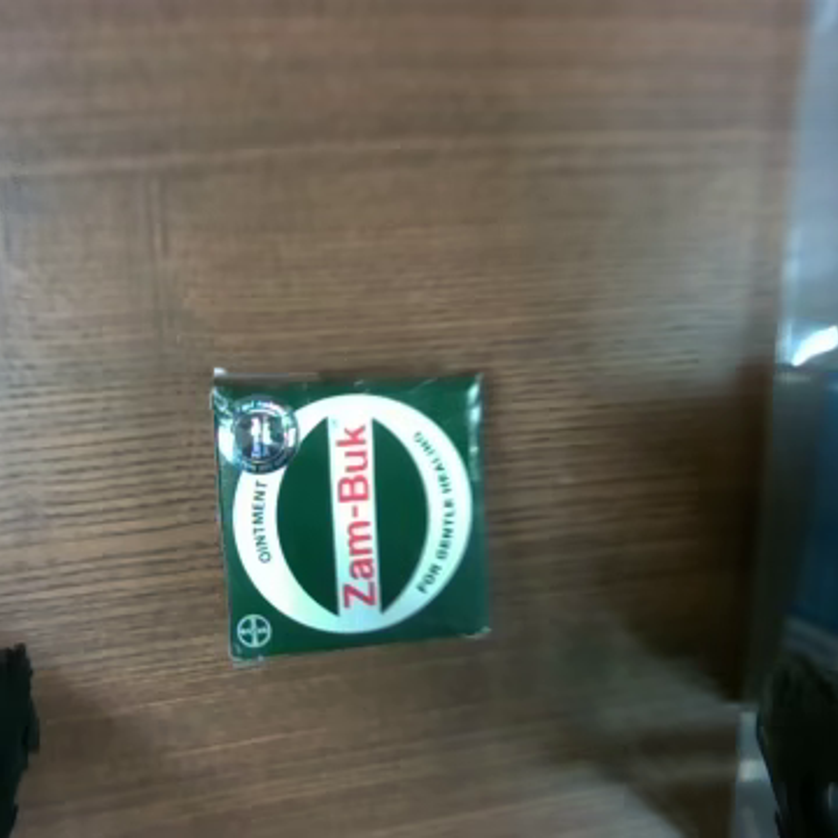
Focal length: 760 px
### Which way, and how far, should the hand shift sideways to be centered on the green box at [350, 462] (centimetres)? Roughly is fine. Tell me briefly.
1 cm to the left, approximately.

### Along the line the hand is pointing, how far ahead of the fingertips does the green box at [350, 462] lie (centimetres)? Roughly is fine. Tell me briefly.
8 cm forward.

